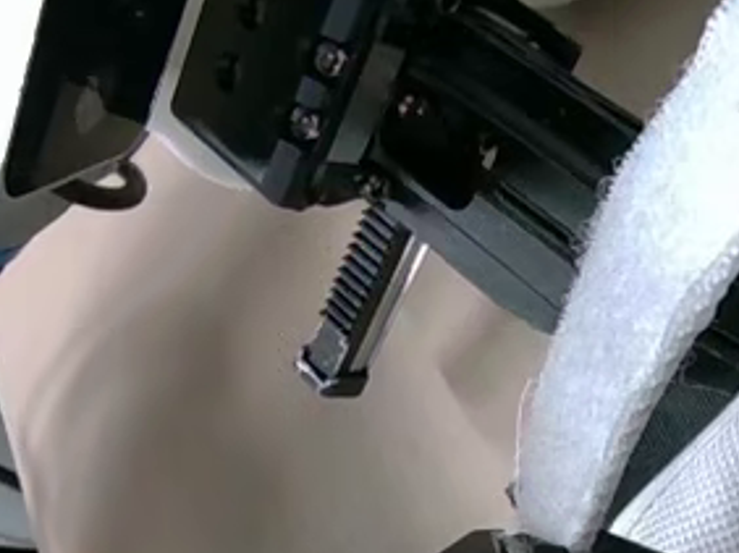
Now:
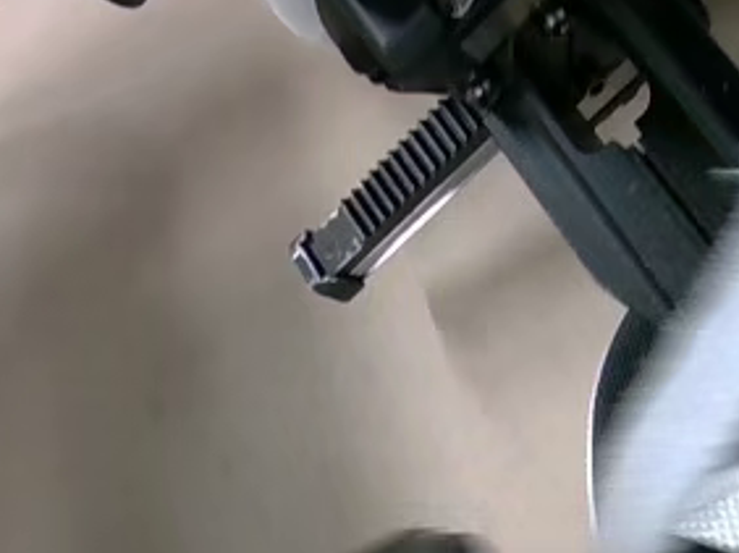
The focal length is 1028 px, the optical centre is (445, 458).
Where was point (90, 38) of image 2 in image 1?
[138, 234]
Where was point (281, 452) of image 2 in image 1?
[356, 542]
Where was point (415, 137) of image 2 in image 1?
[359, 237]
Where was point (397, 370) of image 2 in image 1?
[429, 441]
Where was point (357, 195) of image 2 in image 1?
[331, 303]
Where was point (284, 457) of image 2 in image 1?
[359, 546]
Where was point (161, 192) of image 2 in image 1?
[218, 346]
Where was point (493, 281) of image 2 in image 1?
[488, 335]
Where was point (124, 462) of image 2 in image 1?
out of view
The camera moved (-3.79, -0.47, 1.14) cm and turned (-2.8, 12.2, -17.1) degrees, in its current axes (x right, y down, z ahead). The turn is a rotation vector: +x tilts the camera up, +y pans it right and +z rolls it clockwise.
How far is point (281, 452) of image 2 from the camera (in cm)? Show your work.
Match in image 1: (356, 542)
Lens distortion: small
Corrected for the turn = (356, 542) rotated by (2.8, -12.2, 17.1) degrees = (117, 430)
Parallax in x = 117 - 281 = -164 px
Pixels from centre = 117 - 445 = -328 px
Depth = (focal length * move right - pixels from centre * move ahead) / parallax = (1028 * (-3.79) - (-328) * 1.14) / (-164) = (-3896.12 - (-373.92)) / (-164) = -3522.2 / (-164) = 21.5 cm
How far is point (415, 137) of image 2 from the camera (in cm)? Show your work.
Match in image 1: (359, 237)
Lens distortion: small
Corrected for the turn = (359, 237) rotated by (2.8, -12.2, 17.1) degrees = (213, 126)
Parallax in x = 213 - 415 = -202 px
Pixels from centre = 213 - 445 = -232 px
Depth = (focal length * move right - pixels from centre * move ahead) / parallax = (1028 * (-3.79) - (-232) * 1.14) / (-202) = (-3896.12 - (-264.48)) / (-202) = -3631.64 / (-202) = 18.0 cm
